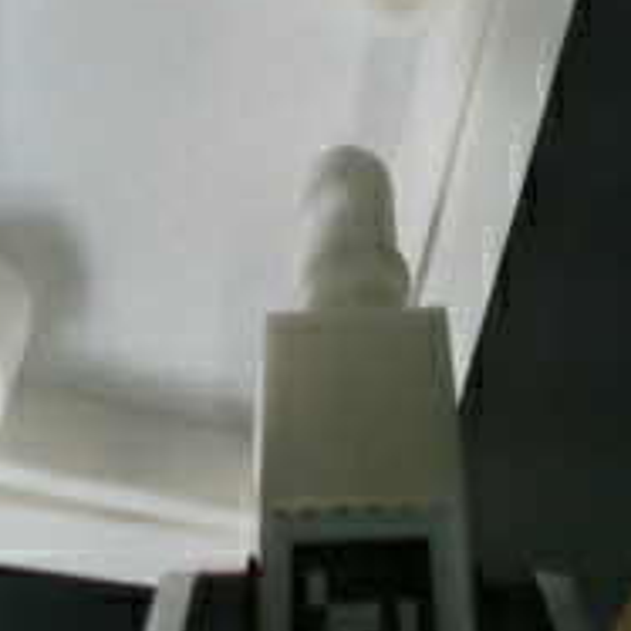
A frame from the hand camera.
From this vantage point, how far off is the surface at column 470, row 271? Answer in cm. 16.6
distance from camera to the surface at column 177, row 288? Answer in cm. 19.5
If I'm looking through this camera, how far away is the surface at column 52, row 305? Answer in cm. 19.4
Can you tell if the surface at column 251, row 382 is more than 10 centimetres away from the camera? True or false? True.
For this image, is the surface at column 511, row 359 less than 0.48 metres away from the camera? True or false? True.
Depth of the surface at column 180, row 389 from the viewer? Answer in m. 0.211
